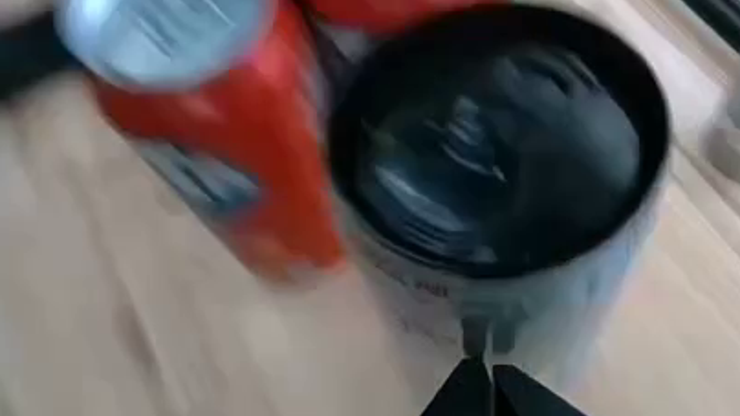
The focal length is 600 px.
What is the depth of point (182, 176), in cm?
17.7
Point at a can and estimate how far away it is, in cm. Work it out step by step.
Pixel: (184, 33)
Opposite edges: (139, 150), (311, 57)
Apparent span = √((311 − 139)² + (150 − 57)²) = 196 px
True span ≈ 5.5 cm
Depth = focal length × true span ÷ apparent span = 600 × 5.5 ÷ 196 = 16.8 cm
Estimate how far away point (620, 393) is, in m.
0.230
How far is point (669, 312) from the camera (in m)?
0.241
